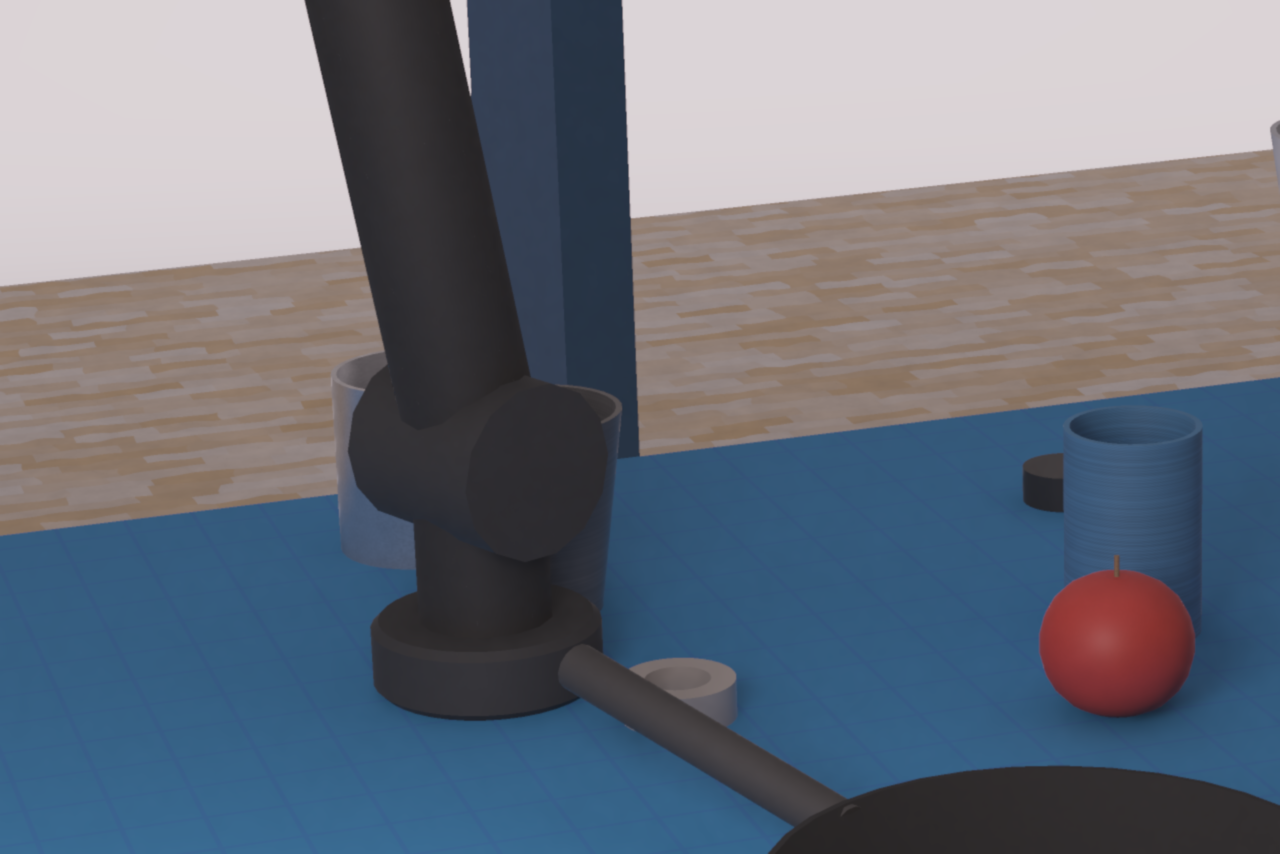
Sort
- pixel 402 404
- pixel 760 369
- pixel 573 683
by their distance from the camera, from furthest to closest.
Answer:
1. pixel 760 369
2. pixel 402 404
3. pixel 573 683

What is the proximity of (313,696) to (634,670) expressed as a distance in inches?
6.36

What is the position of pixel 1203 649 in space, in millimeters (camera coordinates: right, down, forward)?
(278, 110, 1997)

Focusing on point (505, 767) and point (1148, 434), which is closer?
point (505, 767)

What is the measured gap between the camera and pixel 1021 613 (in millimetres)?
2056

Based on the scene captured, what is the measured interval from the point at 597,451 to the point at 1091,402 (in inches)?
21.46

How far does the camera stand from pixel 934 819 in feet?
5.658

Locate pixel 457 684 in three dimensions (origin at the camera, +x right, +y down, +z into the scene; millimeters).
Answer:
(-87, 123, 1931)

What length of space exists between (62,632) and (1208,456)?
0.661 metres

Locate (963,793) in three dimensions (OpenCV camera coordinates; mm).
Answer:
(138, 157, 1731)

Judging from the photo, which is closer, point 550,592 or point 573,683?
point 573,683

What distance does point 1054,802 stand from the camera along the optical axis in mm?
1732

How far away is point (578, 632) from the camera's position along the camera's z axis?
1.953 metres

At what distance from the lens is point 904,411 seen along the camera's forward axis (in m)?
5.616

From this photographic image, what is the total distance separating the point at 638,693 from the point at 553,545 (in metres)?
0.170

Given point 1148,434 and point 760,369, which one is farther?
point 760,369

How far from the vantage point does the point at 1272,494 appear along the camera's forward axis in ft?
7.301

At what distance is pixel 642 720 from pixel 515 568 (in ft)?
0.612

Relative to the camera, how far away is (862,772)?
1.859 meters

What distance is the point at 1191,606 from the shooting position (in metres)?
2.003

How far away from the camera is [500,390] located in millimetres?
1909

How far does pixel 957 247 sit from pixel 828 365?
689mm

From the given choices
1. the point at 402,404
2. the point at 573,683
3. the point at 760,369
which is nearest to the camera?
the point at 573,683
